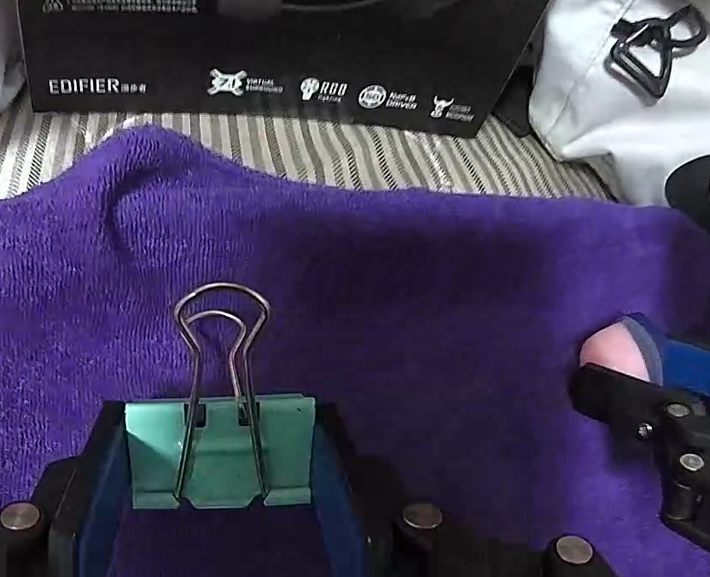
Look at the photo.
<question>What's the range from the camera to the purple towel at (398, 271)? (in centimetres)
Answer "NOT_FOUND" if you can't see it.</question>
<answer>16.6 cm from the camera.</answer>
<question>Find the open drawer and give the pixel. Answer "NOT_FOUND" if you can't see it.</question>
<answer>NOT_FOUND</answer>
